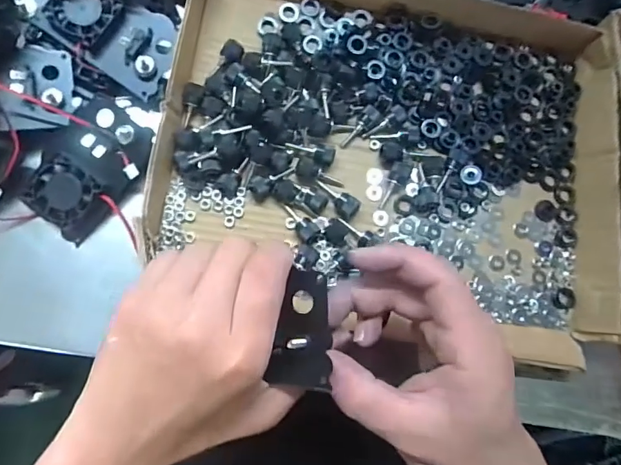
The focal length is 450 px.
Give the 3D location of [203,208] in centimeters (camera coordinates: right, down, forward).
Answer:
(-7.5, -1.7, 31.7)

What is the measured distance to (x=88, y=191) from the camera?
0.295m

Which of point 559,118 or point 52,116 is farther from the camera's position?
point 559,118

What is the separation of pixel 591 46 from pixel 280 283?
1.043ft

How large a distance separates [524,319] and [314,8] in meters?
0.276

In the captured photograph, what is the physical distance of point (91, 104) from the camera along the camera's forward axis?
300mm

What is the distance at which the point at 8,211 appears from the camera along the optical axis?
1.009 ft

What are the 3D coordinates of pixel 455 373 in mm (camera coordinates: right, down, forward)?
(66, 64, 212)

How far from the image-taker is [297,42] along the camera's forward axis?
32.8 centimetres

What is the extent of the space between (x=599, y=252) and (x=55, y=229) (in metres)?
0.382

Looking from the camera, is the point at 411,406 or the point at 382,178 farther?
the point at 382,178

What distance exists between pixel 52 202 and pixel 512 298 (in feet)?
1.061

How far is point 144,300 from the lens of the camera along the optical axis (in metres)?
0.204

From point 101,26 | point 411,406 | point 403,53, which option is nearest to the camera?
point 411,406

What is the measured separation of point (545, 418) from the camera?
33.1 centimetres

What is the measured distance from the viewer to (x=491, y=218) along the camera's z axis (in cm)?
34.1

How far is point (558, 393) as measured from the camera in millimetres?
331

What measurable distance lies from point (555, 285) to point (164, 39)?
334 mm

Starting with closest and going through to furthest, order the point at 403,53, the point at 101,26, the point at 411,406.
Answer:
the point at 411,406
the point at 101,26
the point at 403,53

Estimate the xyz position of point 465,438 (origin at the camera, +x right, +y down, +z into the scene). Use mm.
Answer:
(73, 96, 222)

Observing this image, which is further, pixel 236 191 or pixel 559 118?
pixel 559 118

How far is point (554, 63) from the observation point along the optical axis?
36.3cm

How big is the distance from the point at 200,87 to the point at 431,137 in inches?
6.82
